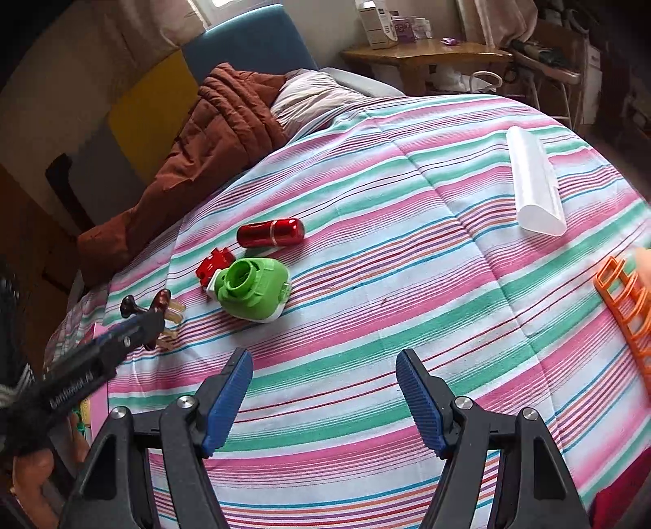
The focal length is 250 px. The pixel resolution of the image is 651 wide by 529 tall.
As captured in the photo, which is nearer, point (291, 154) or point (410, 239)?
point (410, 239)

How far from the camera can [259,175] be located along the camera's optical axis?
317 millimetres

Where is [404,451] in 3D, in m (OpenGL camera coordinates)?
(0.049, -0.101, -0.122)

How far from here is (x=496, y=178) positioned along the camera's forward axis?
19.5 cm

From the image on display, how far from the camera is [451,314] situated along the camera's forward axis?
0.16 meters

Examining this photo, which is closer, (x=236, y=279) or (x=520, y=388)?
(x=520, y=388)

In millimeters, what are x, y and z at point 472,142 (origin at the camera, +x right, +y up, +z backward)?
(183, 175, -232)

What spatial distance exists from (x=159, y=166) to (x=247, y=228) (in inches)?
31.35

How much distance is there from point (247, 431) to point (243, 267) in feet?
0.43

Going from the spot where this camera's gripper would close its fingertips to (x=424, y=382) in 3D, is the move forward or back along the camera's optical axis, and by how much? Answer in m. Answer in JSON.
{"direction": "back", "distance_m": 0.044}

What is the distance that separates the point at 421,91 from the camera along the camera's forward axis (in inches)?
22.80

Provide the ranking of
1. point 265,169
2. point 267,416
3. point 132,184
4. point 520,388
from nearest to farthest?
point 520,388, point 267,416, point 265,169, point 132,184

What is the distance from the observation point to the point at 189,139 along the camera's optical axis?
355mm

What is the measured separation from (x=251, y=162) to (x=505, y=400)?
1.399 feet

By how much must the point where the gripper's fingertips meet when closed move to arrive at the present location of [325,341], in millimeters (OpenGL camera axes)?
(0, -5, -51)

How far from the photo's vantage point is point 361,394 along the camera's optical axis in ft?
0.50

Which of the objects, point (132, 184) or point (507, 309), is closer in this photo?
point (507, 309)

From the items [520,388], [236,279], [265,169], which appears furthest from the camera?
[265,169]

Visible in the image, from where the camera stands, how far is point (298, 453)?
141mm

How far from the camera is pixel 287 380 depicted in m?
0.17

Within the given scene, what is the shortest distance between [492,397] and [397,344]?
7.5cm

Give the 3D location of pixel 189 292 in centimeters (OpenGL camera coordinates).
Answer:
(-15.4, -0.9, -25.9)

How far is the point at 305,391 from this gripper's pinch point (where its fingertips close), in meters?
0.05

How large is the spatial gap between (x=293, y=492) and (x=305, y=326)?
128 millimetres

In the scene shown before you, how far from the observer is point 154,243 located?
350 millimetres

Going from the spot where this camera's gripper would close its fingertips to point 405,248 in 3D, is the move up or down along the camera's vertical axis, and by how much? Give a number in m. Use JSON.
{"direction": "up", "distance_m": 0.066}

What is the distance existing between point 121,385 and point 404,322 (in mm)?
337
